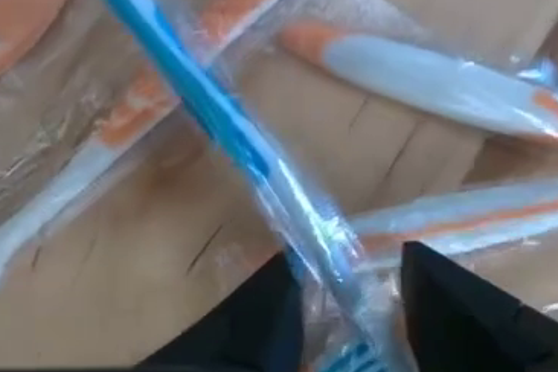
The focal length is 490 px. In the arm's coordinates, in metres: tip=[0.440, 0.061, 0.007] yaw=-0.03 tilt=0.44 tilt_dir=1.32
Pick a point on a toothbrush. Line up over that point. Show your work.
Toothbrush: at (430, 81)
Going straight down, the gripper lands at: (360, 258)
Error right in the picture ≈ 0.019 m
Error up in the picture ≈ 0.042 m
Picture right, in the arm's axes = (cos(yaw), sin(yaw)) = (cos(-0.03), sin(-0.03)) = (1.000, -0.030)
Picture up, in the arm's axes = (-sin(yaw), cos(yaw)) = (0.030, 1.000)
Move = error right × picture right + error up × picture up = 0.019 × (1.000, -0.030) + 0.042 × (0.030, 1.000) = (0.020, 0.041) m
Goal = tip + move = (0.440, 0.061) + (0.020, 0.041) = (0.460, 0.102) m
Distance to move = √(0.020² + 0.041²) = 0.046 m
Lined up before moving (within 0.02 m)? 0.046 ≥ 0.02, so no
